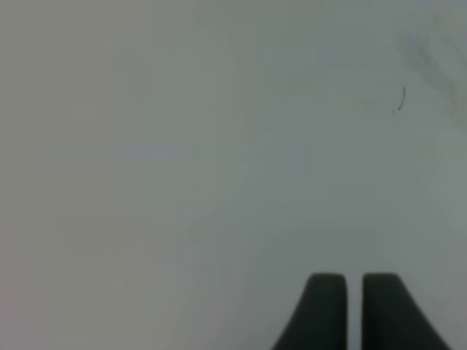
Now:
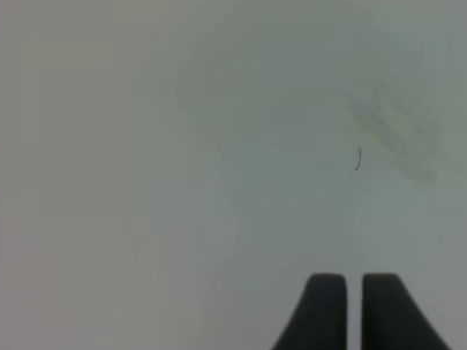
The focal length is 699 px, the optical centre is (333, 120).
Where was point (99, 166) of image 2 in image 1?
[128, 85]
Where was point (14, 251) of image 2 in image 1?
[39, 168]
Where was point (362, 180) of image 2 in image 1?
[400, 121]
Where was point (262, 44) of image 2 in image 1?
out of view
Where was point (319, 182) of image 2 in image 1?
[355, 120]
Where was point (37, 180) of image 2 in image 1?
[64, 95]
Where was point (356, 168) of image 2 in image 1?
[395, 108]
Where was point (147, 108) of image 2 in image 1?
[179, 27]
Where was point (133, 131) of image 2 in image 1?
[164, 51]
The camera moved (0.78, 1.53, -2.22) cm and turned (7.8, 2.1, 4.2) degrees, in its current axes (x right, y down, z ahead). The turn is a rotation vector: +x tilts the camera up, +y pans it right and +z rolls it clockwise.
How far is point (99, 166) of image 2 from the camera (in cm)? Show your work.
In image 1: (128, 85)
Lens distortion: small
Without the rotation = (128, 85) rotated by (-7.8, -2.1, -4.2) degrees = (100, 197)
Disparity in y = 197 - 166 = 31 px
Pixels from centre = 197 - 120 = 77 px
Depth = (focal length * move down - pixels from centre * move ahead) / disparity = (699 * 1.53 - 77 * (-2.22)) / 31 = (1069.47 - (-170.94)) / 31 = 1240.41 / 31 = 40.0 cm
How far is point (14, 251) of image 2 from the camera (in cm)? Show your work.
In image 1: (39, 168)
Lens distortion: small
Without the rotation = (39, 168) rotated by (-7.8, -2.1, -4.2) degrees = (10, 290)
Disparity in y = 290 - 251 = 39 px
Pixels from centre = 290 - 120 = 170 px
Depth = (focal length * move down - pixels from centre * move ahead) / disparity = (699 * 1.53 - 170 * (-2.22)) / 39 = (1069.47 - (-377.4)) / 39 = 1446.87 / 39 = 37.1 cm
